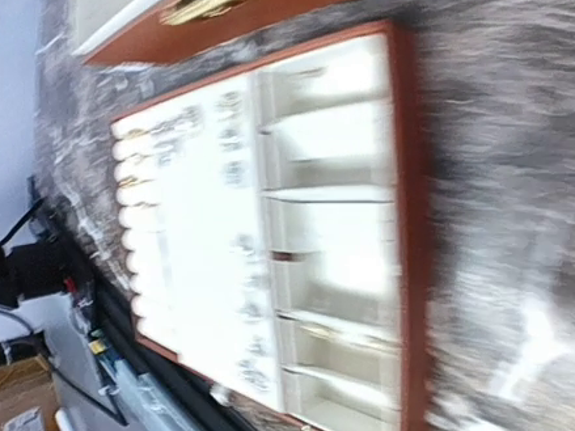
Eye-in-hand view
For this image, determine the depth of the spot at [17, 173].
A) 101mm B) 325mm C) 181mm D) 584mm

D)

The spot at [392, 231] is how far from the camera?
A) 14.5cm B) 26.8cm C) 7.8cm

A)

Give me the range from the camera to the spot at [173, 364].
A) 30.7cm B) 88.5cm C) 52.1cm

A)

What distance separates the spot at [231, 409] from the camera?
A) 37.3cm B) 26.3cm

B)

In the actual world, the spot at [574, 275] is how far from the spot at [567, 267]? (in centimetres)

0.3cm

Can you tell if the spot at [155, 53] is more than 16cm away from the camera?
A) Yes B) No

A)

